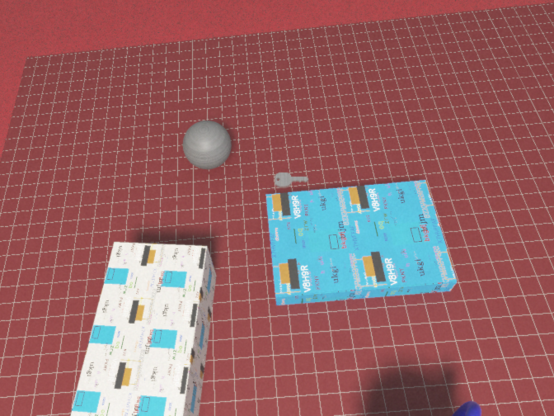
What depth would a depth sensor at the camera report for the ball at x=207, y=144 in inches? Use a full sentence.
The camera sees the ball at x=207, y=144 at a depth of 21.4 inches.
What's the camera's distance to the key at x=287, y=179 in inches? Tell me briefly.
The key at x=287, y=179 is at a depth of 22.6 inches.
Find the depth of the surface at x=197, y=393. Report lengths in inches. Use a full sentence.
Relative to the camera, the surface at x=197, y=393 sits at a depth of 17.1 inches.
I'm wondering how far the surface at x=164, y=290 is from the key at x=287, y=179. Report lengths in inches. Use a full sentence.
A straight line from the key at x=287, y=179 to the surface at x=164, y=290 would be 8.2 inches long.
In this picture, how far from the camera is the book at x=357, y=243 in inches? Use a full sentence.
Judging by eye, the book at x=357, y=243 is 19.9 inches from the camera.
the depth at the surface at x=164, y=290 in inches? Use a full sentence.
The estimated depth of the surface at x=164, y=290 from the camera is 17.1 inches.
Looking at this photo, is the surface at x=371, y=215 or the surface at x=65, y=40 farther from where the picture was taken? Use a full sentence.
Checking the surface at x=371, y=215 against the surface at x=65, y=40, the farther from the camera turns out to be the surface at x=65, y=40.
